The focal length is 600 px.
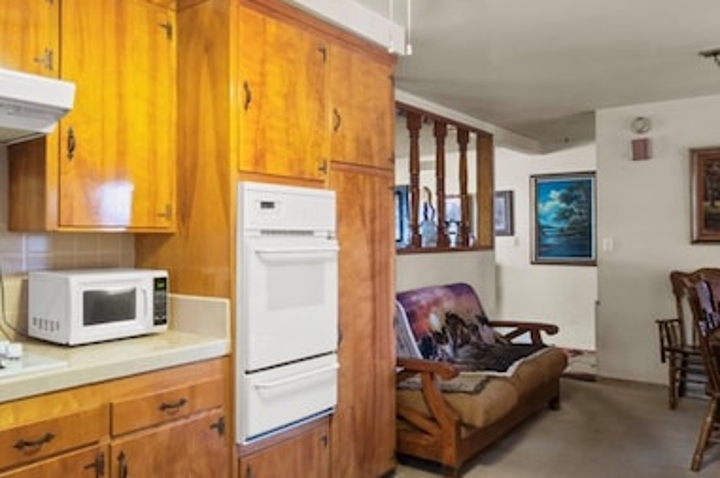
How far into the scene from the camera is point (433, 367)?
3.24 meters

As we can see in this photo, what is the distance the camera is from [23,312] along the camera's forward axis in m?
2.13

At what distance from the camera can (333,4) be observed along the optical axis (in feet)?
9.03

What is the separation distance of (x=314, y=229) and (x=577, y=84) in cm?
287

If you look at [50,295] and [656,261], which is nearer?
[50,295]

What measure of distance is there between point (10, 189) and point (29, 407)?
952mm

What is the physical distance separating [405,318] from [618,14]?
2.04 metres

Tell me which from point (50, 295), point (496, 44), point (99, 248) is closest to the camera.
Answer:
point (50, 295)

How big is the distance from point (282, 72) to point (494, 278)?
4.18 meters

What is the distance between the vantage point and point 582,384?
548 centimetres

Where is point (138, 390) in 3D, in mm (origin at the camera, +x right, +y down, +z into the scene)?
(-724, 495, 1864)

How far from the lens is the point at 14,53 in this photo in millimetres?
1874

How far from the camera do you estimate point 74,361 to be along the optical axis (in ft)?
5.73

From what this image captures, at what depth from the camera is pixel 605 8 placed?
10.4ft

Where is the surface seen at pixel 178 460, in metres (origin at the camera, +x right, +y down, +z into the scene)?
(-0.63, 0.77, 1.99)

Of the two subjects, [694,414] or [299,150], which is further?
[694,414]

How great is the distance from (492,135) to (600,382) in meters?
2.43

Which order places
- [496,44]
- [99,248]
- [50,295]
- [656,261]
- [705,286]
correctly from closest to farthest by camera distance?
[50,295]
[99,248]
[496,44]
[705,286]
[656,261]

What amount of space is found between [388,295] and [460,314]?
1780 mm

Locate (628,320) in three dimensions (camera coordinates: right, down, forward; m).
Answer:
(2.21, 0.69, 5.44)

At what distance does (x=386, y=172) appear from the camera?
3.16m

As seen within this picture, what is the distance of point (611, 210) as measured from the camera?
5470mm

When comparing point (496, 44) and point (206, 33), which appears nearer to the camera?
point (206, 33)
